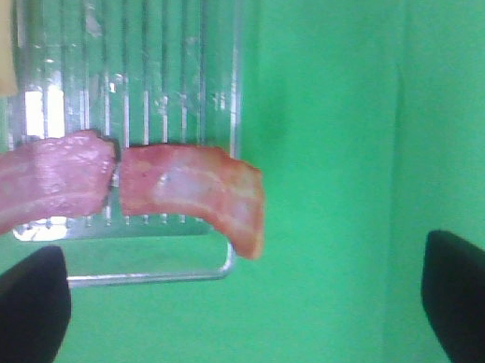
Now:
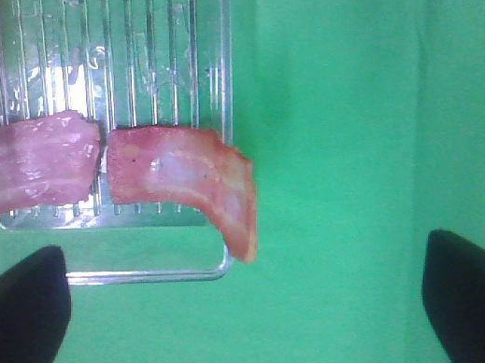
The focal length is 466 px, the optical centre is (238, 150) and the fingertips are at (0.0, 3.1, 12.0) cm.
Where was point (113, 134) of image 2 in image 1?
[127, 152]
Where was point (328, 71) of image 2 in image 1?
[319, 97]
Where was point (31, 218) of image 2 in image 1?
[45, 230]
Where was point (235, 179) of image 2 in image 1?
[244, 188]
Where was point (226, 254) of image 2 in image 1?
[230, 256]
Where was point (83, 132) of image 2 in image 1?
[100, 149]
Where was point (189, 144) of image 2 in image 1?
[195, 160]
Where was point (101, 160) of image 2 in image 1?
[114, 175]
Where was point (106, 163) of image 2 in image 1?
[118, 178]
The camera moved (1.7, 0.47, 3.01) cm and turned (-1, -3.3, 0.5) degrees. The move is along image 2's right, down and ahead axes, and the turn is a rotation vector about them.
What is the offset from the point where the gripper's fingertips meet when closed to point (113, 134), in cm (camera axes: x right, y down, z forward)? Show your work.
Match in image 1: (127, 152)
Lens distortion: small
Corrected for the turn = (127, 152) rotated by (1, 3.3, -0.5) degrees = (155, 145)
Parallax in x = 155 - 113 = 42 px
Pixels from centre = 155 - 238 = -83 px
Depth = (focal length * move right - pixels from centre * move ahead) / parallax = (466 * 1.7 - (-83) * 3.01) / 42 = (792.2 - (-249.83)) / 42 = 1042.03 / 42 = 24.8 cm
Right of the camera = (x - centre x) * depth / focal length = (113 - 238) * 24.8 / 466 = -6.7 cm
Down from the camera = (y - centre y) * depth / focal length = (134 - 150) * 24.8 / 466 = -0.9 cm
From the fingertips = (right, down, depth) - fingertips = (-6.7, -0.9, 24.8) - (0.0, 3.1, 12.0) = (-6.7, -4.0, 12.8) cm
If I closed now, would that point be between the fingertips? no
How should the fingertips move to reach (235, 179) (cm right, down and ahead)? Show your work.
Match in image 1: (244, 188)
Lens distortion: small
Corrected for the turn = (244, 188) rotated by (1, 3.3, -0.5) degrees = (271, 180)
Parallax in x = 271 - 235 = 36 px
Pixels from centre = 271 - 238 = 33 px
Depth = (focal length * move right - pixels from centre * move ahead) / parallax = (466 * 1.7 - 33 * 3.01) / 36 = (792.2 - 99.33) / 36 = 692.87 / 36 = 19.2 cm
Right of the camera = (x - centre x) * depth / focal length = (235 - 238) * 19.2 / 466 = -0.1 cm
Down from the camera = (y - centre y) * depth / focal length = (179 - 150) * 19.2 / 466 = 1.2 cm
From the fingertips = (right, down, depth) - fingertips = (-0.1, 1.2, 19.2) - (0.0, 3.1, 12.0) = (-0.1, -1.9, 7.2) cm
If I closed now, would that point be between the fingertips? no
